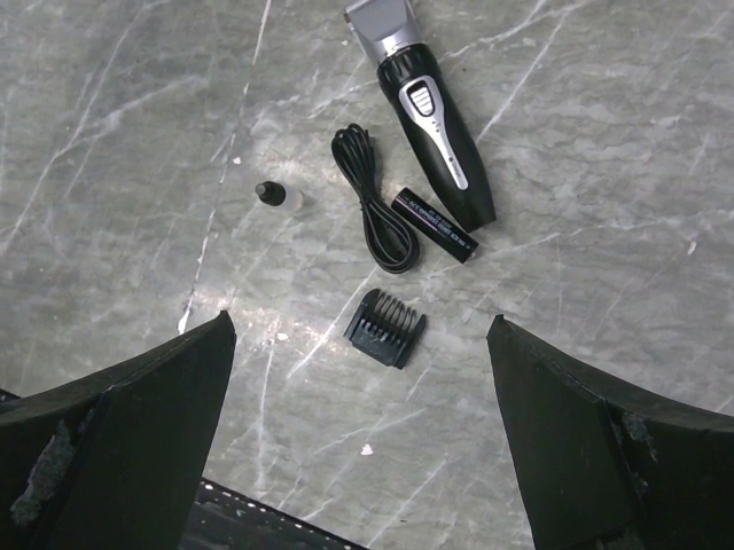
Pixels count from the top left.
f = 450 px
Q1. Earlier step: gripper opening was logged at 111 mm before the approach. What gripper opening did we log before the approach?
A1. The logged gripper opening was 111 mm.

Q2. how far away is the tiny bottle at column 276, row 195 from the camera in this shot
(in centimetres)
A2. 30.5 centimeters

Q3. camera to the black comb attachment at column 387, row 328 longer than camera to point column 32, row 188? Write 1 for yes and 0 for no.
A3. 0

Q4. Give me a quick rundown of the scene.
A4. A hair clipper and its accessories are laid out on a grey marbled surface with pale veins. Near it are a bundled black cable, a black battery, a small dropper-type bottle and a comb guard. Two dark gripper fingers come in from the lower corners.

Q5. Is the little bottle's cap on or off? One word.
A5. On

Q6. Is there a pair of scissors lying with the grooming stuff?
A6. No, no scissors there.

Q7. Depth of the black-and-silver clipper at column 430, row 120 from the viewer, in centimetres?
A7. 28.3 centimeters

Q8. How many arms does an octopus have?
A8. An octopus has eight arms.

